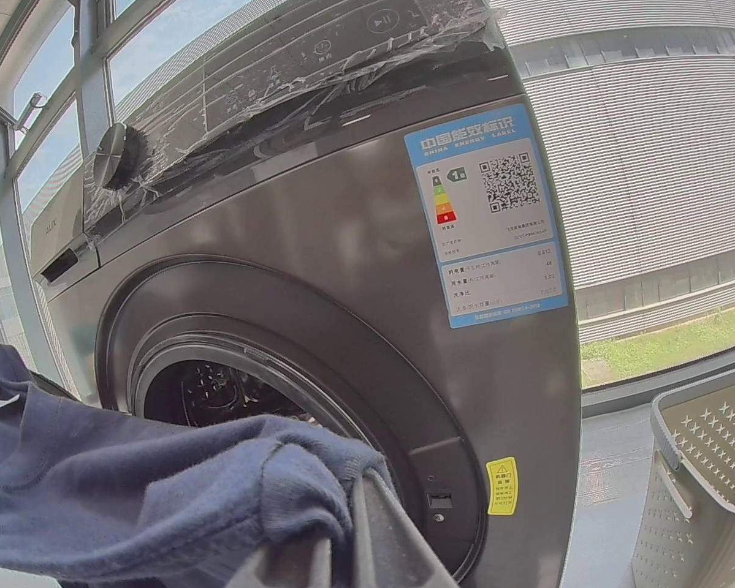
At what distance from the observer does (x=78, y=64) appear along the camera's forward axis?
969mm

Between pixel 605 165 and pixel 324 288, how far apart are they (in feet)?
3.104

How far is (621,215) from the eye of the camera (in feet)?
2.490

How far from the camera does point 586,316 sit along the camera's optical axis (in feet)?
2.800

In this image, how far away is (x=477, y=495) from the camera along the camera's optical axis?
0.201 m

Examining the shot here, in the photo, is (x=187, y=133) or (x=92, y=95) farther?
(x=92, y=95)

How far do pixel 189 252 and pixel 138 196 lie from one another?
71 millimetres

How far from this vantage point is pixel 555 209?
0.154 m

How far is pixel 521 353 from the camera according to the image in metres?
0.173

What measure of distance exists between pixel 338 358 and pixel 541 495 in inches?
6.86

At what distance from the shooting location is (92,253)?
0.837 ft

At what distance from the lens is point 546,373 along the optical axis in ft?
0.560

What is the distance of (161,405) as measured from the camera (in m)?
0.318

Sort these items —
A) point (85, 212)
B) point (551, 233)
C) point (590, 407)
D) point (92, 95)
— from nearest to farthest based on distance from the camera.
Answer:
point (551, 233)
point (85, 212)
point (590, 407)
point (92, 95)

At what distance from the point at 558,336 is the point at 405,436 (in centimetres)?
12.0

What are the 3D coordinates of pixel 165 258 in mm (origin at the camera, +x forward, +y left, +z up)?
(229, 164, 30)

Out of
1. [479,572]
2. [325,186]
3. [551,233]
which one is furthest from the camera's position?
[479,572]

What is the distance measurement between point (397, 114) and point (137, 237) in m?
0.232

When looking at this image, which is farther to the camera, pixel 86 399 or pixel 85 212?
pixel 86 399

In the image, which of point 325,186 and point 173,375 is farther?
point 173,375

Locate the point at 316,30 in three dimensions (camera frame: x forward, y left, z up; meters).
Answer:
(0.160, 0.027, 0.163)

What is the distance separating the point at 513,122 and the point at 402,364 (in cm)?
15.2

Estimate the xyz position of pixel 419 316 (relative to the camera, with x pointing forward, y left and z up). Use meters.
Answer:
(0.185, -0.030, -0.013)
